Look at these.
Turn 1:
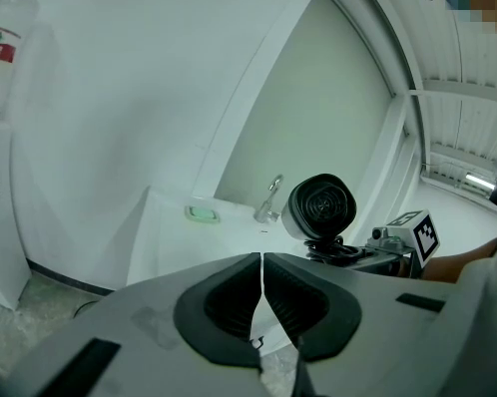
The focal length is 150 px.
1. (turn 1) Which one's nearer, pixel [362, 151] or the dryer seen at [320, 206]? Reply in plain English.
The dryer seen at [320, 206] sits closer.
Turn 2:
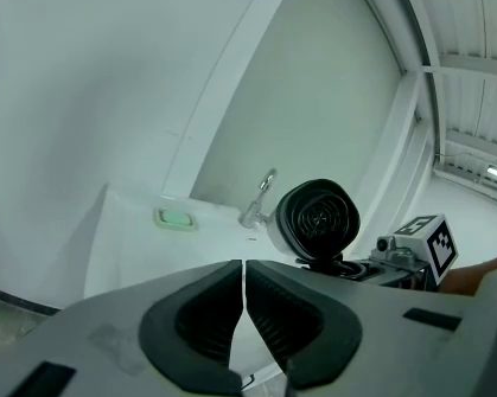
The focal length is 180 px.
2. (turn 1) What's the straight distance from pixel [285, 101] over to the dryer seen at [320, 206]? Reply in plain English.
~80.3 cm
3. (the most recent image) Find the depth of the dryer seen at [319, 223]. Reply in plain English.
14.8 cm from the camera.
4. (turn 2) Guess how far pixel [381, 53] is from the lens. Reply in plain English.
It's 100.3 cm away.
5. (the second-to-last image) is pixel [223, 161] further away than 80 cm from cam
No.
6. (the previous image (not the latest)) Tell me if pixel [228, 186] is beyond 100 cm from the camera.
No.
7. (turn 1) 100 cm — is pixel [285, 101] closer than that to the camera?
Yes.
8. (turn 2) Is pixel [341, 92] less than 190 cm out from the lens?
Yes.
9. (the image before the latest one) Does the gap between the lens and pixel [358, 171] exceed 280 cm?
No.
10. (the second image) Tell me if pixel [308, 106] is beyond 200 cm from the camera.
No.
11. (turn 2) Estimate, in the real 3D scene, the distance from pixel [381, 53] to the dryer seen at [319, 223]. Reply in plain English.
They're about 180.3 cm apart.
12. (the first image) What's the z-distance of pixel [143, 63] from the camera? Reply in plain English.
Its depth is about 32.9 cm.
